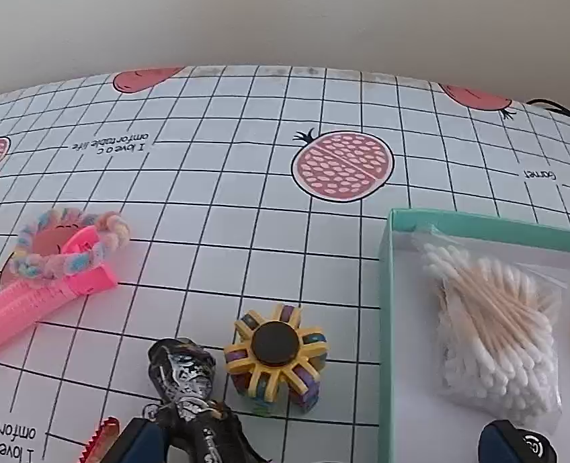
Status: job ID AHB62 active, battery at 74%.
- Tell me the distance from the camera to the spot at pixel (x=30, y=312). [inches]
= 6.9
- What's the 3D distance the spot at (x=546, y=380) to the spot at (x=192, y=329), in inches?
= 6.0
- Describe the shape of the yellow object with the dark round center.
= It is round and gear-like, with yellow prongs sticking out all around a dark circular center.
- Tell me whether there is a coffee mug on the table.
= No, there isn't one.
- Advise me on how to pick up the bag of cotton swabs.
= Grip the clear bag gently around its middle so the swabs inside don't bend or spill out.
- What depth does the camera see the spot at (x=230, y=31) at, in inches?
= 13.3
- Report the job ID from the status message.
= The job ID is AHB62.
